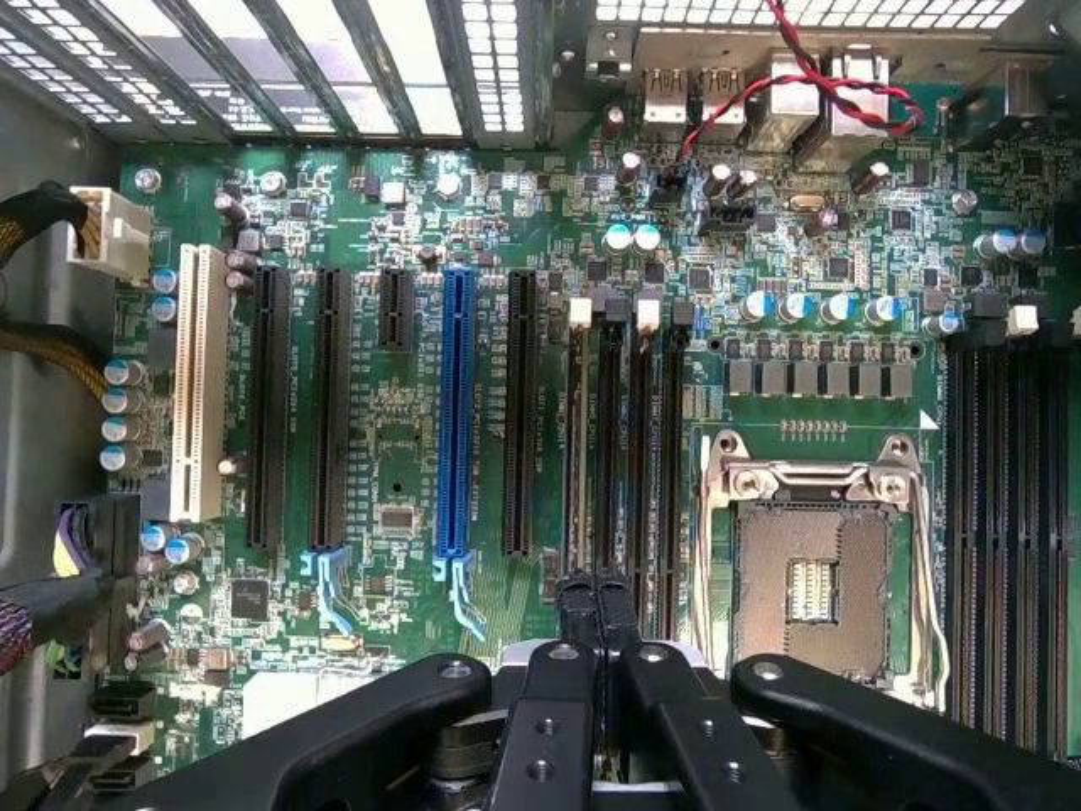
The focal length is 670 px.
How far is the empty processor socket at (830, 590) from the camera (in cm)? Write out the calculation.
True size ≈ 4.7 cm
Edges: (738, 585), (885, 594)
Size in pixels = √((885 − 738)² + (594 − 585)²) = 147 px
Depth = focal length × true size ÷ size in pixels = 670 × 4.7 ÷ 147 = 21.4 cm
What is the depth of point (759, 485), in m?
0.21
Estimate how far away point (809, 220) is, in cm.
21.4
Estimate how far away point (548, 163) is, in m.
0.22
